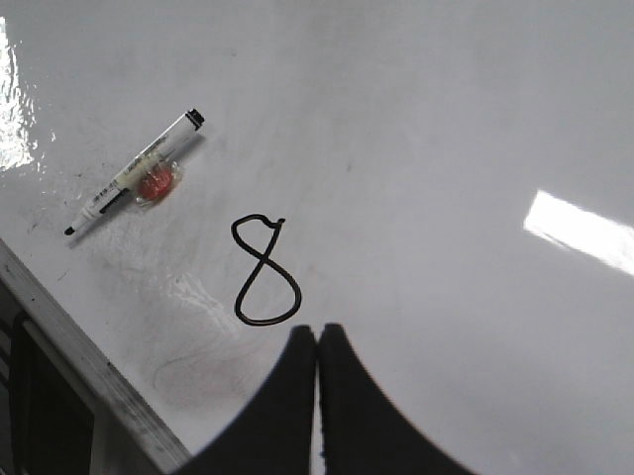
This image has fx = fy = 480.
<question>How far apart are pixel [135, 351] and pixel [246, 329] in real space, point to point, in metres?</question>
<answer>0.081 metres</answer>
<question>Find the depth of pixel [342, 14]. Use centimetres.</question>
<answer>The depth is 40.2 centimetres.</answer>
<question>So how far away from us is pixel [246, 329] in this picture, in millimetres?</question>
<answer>Its depth is about 314 millimetres.</answer>
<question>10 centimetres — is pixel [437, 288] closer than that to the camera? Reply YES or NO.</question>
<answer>NO</answer>
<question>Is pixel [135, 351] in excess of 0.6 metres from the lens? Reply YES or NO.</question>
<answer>NO</answer>
